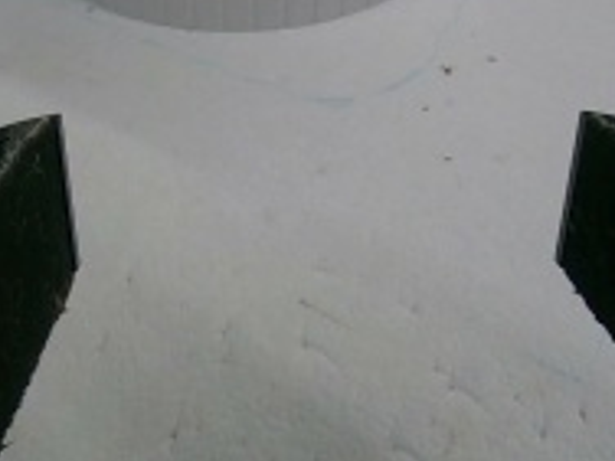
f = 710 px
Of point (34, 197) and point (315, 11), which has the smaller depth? Point (34, 197).
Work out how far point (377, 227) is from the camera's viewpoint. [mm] ~185mm.
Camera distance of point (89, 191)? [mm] ~189mm.
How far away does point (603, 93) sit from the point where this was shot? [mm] ~220mm.
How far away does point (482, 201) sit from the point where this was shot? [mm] ~192mm.
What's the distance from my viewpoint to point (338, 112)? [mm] ~211mm.
